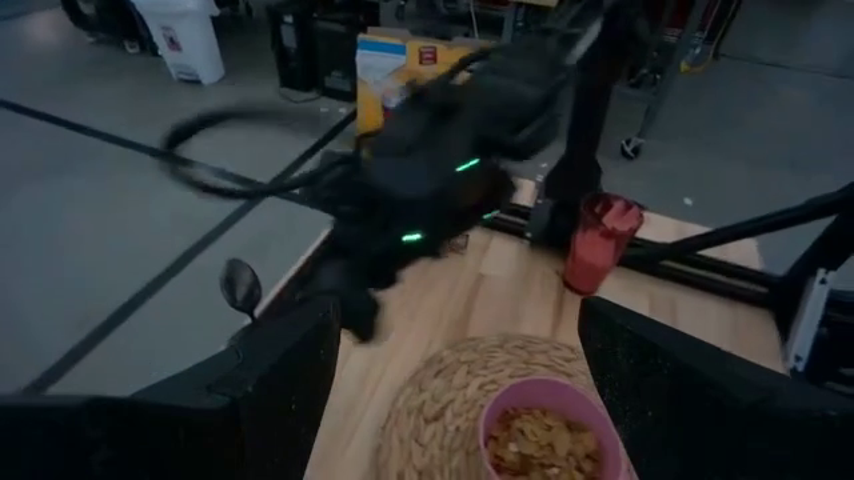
Question: What's the horizontal offset of the pink bowl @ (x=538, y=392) from the tool tip in this view? A rough figure will do.
Answer: right by 12 cm

Question: How far ahead, along the approach direction, is the pink bowl from the gripper fingers? A rough figure will do.
Answer: about 32 cm

